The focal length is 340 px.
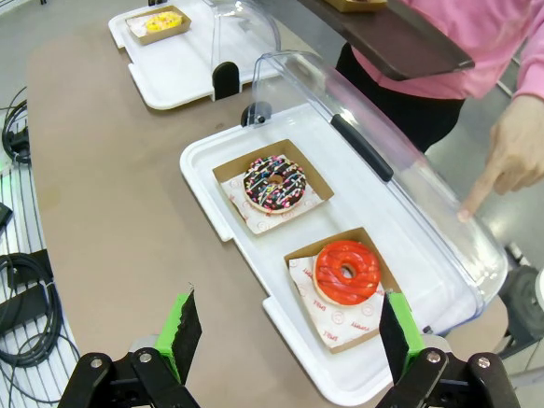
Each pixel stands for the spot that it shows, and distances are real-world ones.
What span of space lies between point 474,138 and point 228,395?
2348 mm

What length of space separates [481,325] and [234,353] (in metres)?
0.386

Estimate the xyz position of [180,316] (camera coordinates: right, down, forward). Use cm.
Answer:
(-3.5, 4.2, 12.0)

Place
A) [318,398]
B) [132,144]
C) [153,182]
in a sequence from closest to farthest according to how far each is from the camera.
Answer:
1. [318,398]
2. [153,182]
3. [132,144]

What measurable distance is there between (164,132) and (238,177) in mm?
179

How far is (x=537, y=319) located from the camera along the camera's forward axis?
0.955m

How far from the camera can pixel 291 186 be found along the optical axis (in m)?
0.497

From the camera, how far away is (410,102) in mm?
692

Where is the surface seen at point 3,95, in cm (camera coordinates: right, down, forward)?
(-182.0, -73.2, 167.4)

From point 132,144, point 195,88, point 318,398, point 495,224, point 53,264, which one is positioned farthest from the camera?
point 495,224

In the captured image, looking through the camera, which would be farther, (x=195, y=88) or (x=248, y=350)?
(x=195, y=88)

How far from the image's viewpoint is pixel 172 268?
0.453 m

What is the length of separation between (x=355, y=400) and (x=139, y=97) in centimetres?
64.5

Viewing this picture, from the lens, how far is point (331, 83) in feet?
1.344

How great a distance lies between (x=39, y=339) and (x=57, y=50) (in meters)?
0.710

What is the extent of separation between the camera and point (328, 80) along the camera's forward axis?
412 mm

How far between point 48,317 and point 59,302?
0.129 ft

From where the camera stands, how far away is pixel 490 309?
461mm

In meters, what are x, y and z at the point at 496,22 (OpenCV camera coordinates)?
(0.404, -0.331, 0.450)

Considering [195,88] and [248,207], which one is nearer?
[248,207]

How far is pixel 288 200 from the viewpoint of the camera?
48.5 centimetres

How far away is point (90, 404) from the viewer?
7.1 cm
